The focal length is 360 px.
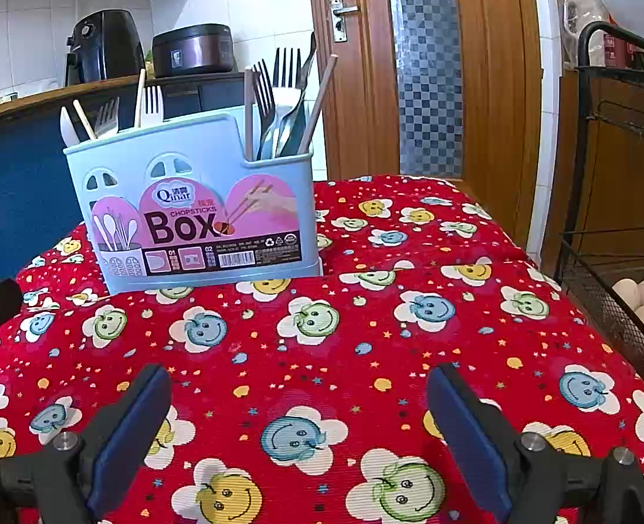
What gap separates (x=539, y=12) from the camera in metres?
0.91

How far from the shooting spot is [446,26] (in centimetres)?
105.8

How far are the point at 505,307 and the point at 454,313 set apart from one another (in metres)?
0.04

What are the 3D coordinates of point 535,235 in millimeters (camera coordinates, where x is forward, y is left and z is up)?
(1318, -897, 113)

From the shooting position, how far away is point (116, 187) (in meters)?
0.23

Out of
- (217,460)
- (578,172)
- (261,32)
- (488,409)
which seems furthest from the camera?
(261,32)

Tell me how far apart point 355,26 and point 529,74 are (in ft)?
2.21

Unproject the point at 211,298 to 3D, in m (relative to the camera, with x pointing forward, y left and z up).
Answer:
(0.246, 0.078, -0.026)

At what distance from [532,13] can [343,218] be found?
4.162 ft

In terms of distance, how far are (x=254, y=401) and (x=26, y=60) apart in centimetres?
135.3

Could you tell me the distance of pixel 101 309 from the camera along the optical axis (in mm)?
234

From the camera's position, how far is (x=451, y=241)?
323mm

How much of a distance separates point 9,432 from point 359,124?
138.5cm

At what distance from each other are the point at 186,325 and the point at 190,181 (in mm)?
96

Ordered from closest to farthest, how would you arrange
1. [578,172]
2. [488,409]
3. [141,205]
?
[488,409], [141,205], [578,172]

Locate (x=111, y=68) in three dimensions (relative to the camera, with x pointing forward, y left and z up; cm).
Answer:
(82.0, 61.3, 58.3)

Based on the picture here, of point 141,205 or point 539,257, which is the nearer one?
point 141,205

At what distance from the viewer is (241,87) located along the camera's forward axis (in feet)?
4.16

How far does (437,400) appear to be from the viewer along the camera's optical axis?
103 millimetres

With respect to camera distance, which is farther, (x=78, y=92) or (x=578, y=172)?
(x=78, y=92)

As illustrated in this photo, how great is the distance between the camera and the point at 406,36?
3.670 feet

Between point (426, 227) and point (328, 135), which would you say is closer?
point (426, 227)

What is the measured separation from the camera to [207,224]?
0.792 feet
